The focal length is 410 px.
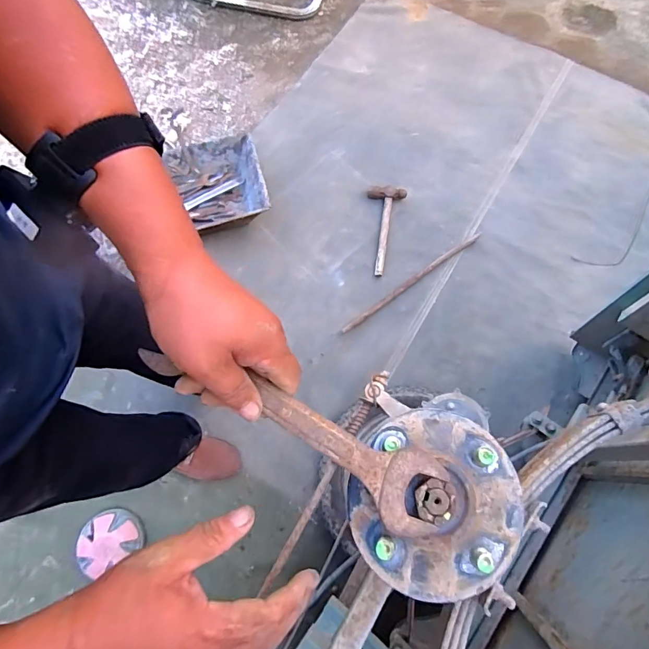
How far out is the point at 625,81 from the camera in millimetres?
1328

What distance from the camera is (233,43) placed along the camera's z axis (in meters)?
1.538

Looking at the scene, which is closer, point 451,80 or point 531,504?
point 531,504

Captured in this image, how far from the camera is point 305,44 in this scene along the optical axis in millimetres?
1520

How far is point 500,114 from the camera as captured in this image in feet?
4.445

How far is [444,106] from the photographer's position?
1.393 metres

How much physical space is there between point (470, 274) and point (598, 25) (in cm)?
112.2

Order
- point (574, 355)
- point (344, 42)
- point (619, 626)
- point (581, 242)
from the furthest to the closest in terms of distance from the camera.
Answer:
point (344, 42) → point (581, 242) → point (574, 355) → point (619, 626)

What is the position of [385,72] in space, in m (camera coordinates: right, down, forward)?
(0.223, -0.912, 1.428)

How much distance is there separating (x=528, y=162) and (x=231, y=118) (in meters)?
1.040

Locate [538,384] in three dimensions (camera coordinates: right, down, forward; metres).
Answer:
(0.618, 0.171, 1.143)

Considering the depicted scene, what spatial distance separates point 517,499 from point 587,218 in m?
1.245

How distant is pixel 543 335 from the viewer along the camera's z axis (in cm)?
114.4

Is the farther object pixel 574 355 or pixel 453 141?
pixel 453 141

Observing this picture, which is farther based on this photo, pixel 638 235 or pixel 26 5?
pixel 638 235

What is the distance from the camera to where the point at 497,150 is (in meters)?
1.318

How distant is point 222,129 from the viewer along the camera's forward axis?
4.738 ft

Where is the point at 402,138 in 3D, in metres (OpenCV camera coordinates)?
(0.270, -0.642, 1.364)

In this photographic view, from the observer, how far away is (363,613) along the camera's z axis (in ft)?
1.276

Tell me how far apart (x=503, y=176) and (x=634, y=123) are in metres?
0.495

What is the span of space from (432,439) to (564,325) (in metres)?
1.012

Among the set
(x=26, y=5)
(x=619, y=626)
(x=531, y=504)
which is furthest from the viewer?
(x=619, y=626)

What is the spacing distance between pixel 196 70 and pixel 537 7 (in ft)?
4.310
